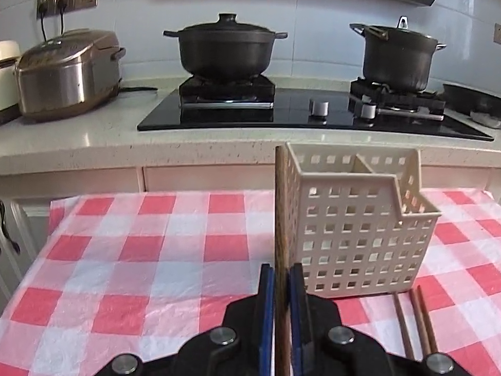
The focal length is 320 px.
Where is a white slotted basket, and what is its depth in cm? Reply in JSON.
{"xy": [359, 216], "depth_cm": 27.2}
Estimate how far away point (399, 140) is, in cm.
54.9
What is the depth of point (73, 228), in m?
0.402
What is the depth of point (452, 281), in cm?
34.8
